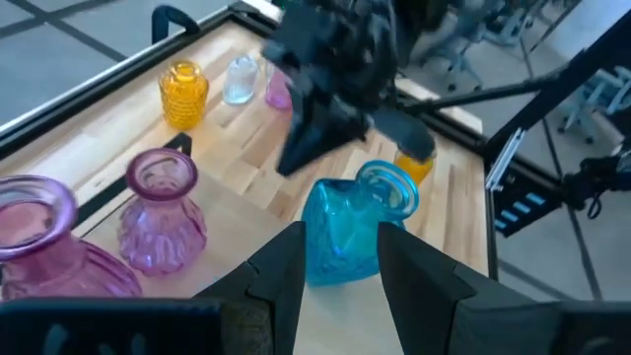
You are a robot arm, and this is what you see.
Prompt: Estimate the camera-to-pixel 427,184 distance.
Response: 66.7 centimeters.

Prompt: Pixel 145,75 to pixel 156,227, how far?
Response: 48.7 centimeters.

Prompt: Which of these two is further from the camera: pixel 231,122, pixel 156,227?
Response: Pixel 231,122.

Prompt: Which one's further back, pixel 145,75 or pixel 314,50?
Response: Pixel 145,75.

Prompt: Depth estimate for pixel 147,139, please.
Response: 49.6 centimeters.

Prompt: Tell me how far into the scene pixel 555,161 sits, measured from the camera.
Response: 300.8 centimeters.

